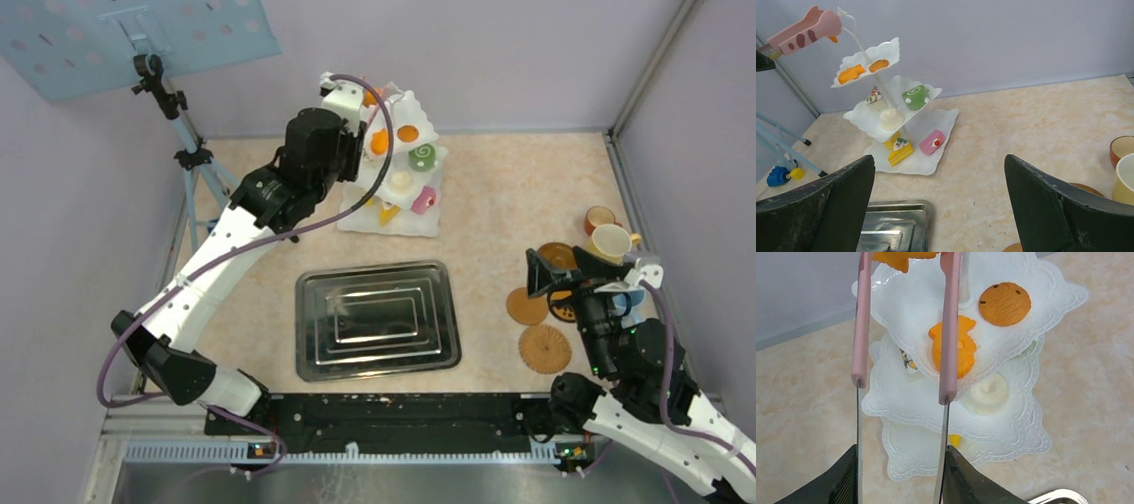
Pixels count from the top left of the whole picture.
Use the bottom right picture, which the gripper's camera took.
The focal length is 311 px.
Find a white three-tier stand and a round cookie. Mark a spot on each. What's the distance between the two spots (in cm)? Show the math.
White three-tier stand: at (1052, 295), depth ~ 25.9 cm
Round cookie: at (1004, 304), depth ~ 26.2 cm
Offset in the image plane ~ 4.1 cm
Depth offset = 26.2 - 25.9 = 0.3 cm
Total distance = sqrt(offset in the image plane**2 + depth offset**2) = sqrt(4.1**2 + 0.3**2) = 4.1 cm
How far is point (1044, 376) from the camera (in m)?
0.505
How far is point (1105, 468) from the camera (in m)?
0.448
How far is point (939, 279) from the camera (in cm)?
26.8
